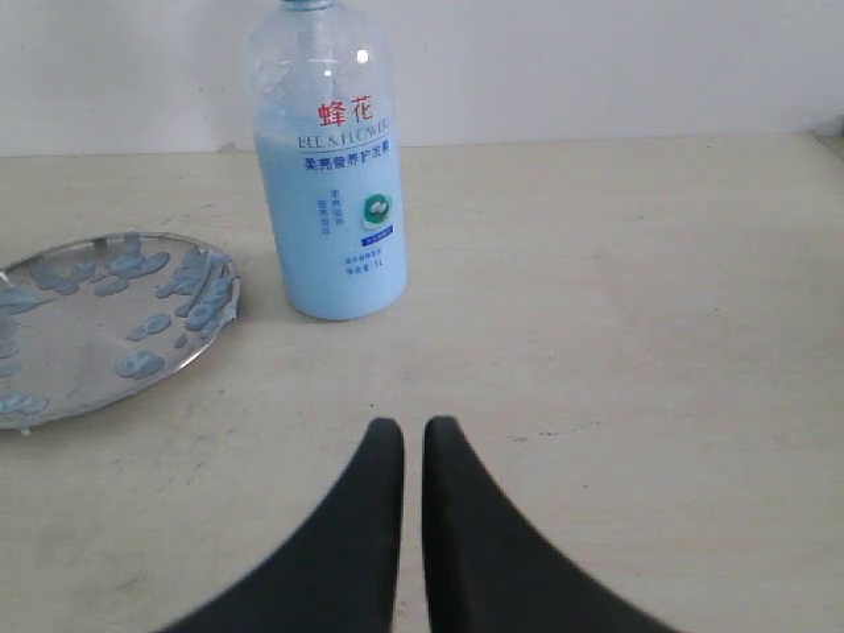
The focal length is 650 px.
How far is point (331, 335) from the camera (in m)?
0.428
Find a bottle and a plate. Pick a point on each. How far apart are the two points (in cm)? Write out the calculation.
Bottle: at (318, 56), depth ≈ 34.5 cm
Plate: at (103, 315), depth ≈ 45.3 cm
Offset across the image ≈ 21.8 cm
Depth offset = 45.3 − 34.5 = 10.8 cm
Straight-line distance = √(offset across the image² + depth offset²) = √(21.8² + 10.8²) = 24.3 cm
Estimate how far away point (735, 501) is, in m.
0.309
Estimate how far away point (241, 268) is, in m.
0.502
